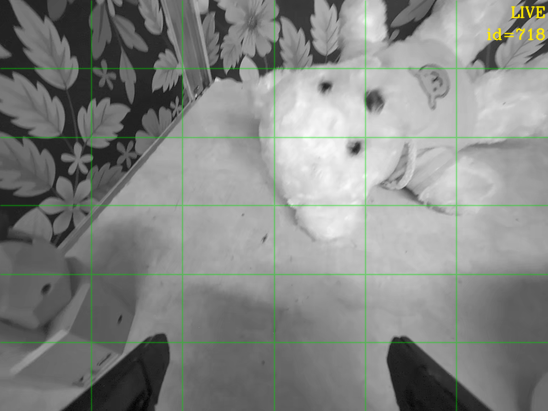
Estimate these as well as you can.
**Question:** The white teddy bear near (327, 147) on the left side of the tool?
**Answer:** No

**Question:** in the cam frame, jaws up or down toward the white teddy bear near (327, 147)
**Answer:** Up from the camera's view.

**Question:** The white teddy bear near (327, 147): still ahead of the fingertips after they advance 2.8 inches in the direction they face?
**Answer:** Yes

